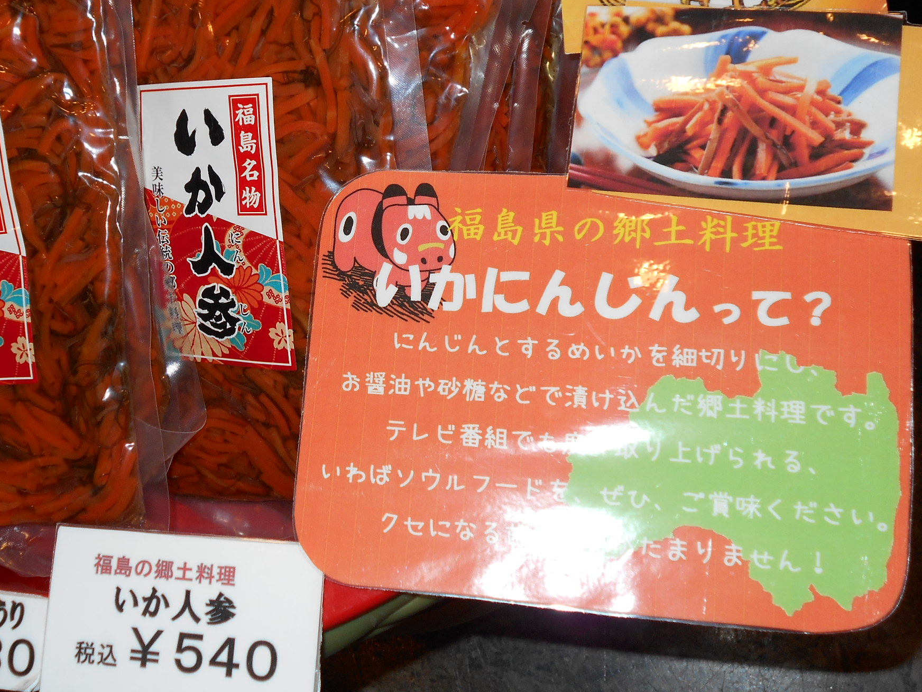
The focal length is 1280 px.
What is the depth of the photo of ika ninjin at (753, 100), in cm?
43.2
